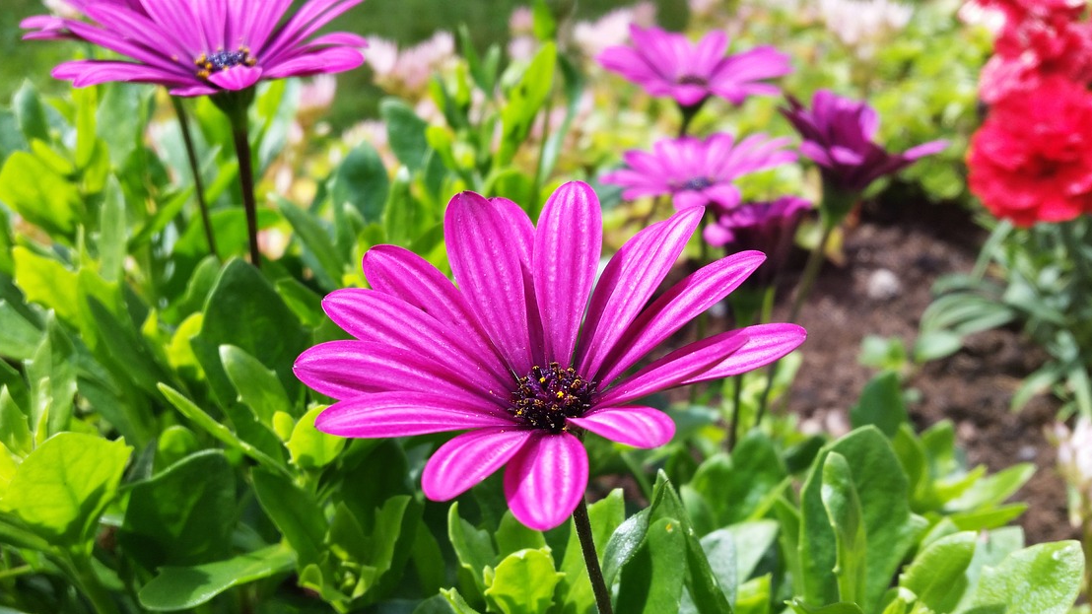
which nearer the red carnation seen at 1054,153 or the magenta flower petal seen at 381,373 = The magenta flower petal.
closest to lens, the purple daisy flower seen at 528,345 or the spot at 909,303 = The purple daisy flower seen at 528,345.
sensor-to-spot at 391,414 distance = 174 mm.
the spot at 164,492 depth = 223 mm.
